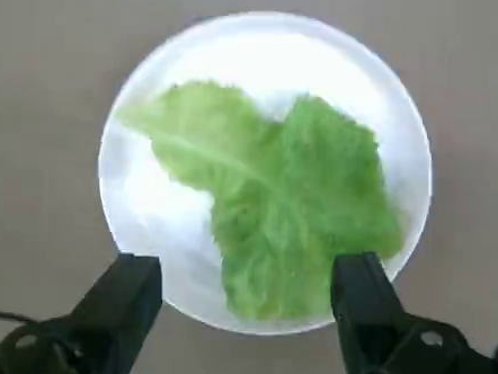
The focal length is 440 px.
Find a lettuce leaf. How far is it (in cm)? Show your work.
Location: (294, 185)
Edges: (212, 217), (364, 128)
Size in the image = sqrt((364 - 212)^2 + (217 - 128)^2) = 176 px
Physical size ≈ 10.2 cm
Depth = focal length * physical size / size in the image = 440 * 10.2 / 176 = 25.5 cm
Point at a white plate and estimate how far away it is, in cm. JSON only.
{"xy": [277, 55], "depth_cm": 24.1}
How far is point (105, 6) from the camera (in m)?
0.247
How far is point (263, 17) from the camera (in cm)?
22.8
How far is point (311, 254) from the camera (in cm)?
24.8
